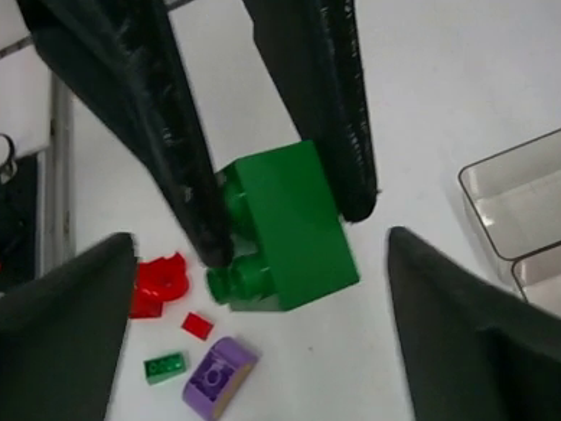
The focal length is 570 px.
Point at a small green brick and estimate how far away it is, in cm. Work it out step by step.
Position in the image: (165, 366)
Opposite edges: (146, 373), (184, 361)
Size in the image = √((184 - 146)² + (373 - 361)²) = 40 px
Physical size ≈ 3.3 cm
Depth = focal length × physical size / size in the image = 570 × 3.3 / 40 = 47.0 cm
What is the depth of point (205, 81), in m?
0.637
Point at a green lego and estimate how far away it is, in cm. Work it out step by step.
Position in the image: (293, 261)
Opposite edges: (243, 159), (292, 307)
Size in the image = √((292 - 243)² + (307 - 159)²) = 156 px
Physical size ≈ 3.1 cm
Depth = focal length × physical size / size in the image = 570 × 3.1 / 156 = 11.3 cm
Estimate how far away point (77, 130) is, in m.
0.675
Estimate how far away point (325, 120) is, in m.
0.114
